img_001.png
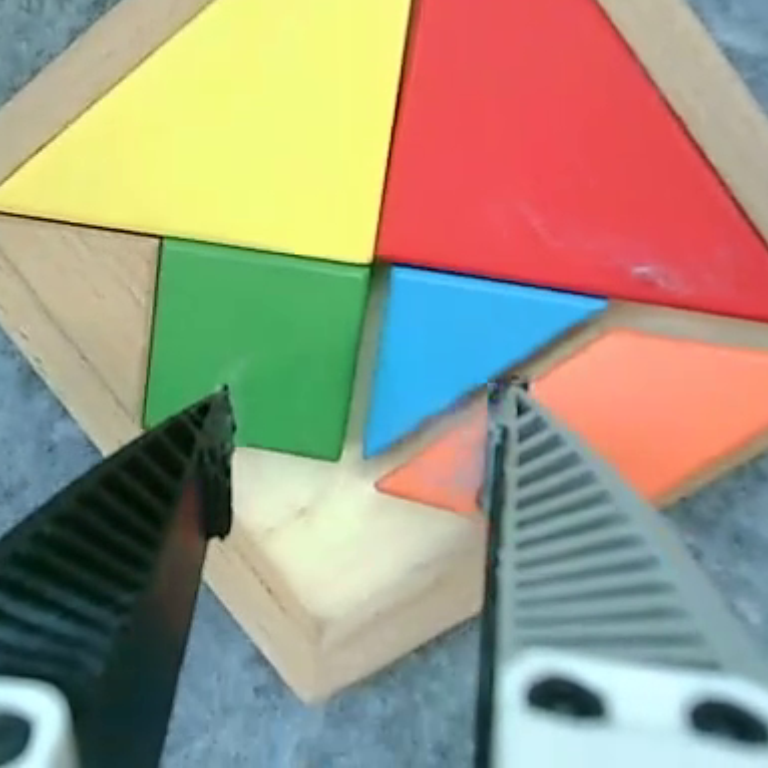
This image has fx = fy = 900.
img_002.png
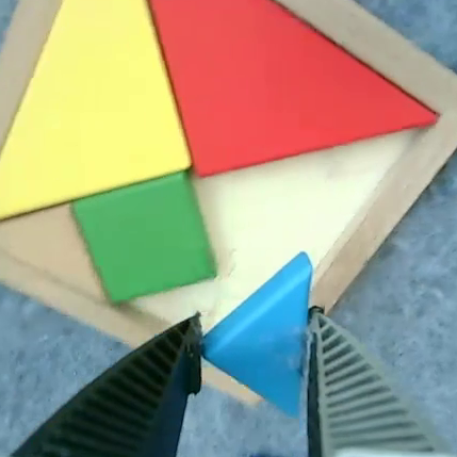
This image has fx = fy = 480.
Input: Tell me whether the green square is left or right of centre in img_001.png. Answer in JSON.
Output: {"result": "left"}
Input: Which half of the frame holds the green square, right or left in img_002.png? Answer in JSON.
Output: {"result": "left"}
